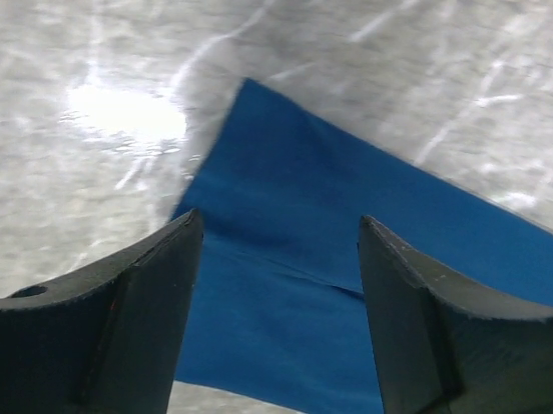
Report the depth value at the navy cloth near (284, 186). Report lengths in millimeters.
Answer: 228 millimeters.
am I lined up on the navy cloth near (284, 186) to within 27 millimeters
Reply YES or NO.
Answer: NO.
